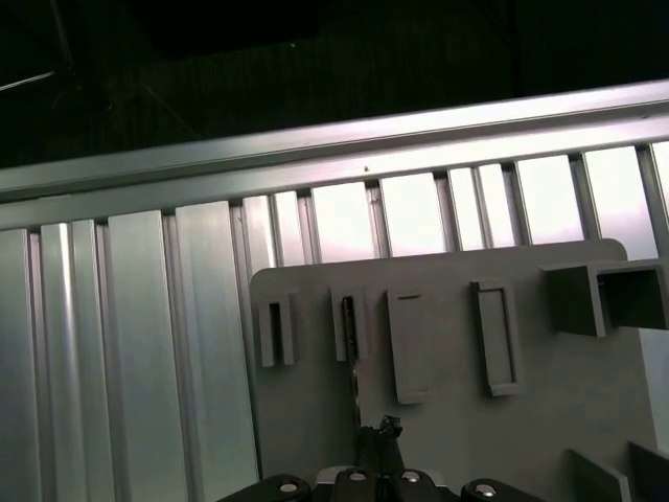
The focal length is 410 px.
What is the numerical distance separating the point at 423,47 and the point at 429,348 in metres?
1.028

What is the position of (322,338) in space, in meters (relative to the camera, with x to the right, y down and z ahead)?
(-0.007, 0.045, 0.222)

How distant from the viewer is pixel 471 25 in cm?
105.7

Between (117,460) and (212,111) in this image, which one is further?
(212,111)

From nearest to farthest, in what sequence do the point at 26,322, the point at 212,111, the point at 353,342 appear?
the point at 353,342 → the point at 26,322 → the point at 212,111

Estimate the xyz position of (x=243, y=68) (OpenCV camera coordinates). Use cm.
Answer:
(-23.2, -47.3, 104.1)

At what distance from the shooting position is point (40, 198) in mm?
237

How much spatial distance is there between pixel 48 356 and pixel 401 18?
1.120 m

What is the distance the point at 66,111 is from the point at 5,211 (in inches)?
39.18

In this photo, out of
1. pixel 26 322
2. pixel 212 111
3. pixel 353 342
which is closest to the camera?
pixel 353 342

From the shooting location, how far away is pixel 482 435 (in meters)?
0.217

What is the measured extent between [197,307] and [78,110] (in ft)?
3.481

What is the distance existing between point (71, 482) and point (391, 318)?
0.637 ft

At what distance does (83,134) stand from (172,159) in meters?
0.990

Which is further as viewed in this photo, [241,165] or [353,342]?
[241,165]

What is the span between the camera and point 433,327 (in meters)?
0.222

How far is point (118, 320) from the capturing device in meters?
0.228

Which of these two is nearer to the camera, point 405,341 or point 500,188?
point 405,341

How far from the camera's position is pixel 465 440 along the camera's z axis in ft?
0.712

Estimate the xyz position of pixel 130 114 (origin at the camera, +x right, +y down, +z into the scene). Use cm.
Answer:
(-51.4, -35.4, 103.0)

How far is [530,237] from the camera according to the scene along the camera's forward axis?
23.2cm

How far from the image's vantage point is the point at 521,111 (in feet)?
0.784

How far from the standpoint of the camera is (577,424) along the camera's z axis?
217 mm
